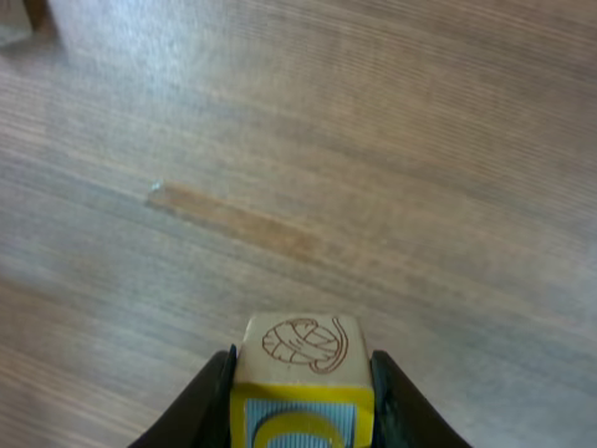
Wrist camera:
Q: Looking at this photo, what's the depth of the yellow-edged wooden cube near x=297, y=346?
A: 4 in
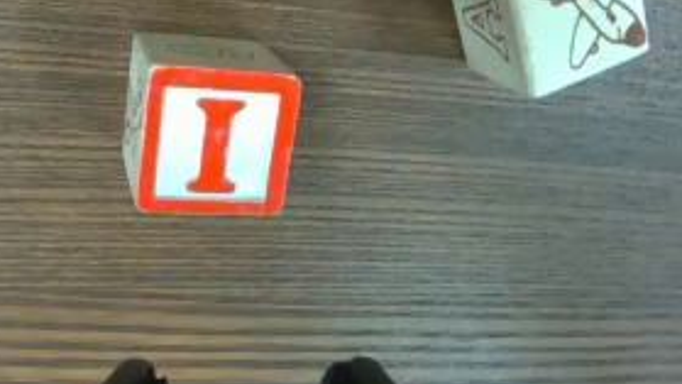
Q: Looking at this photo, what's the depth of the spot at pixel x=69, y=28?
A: 6 in
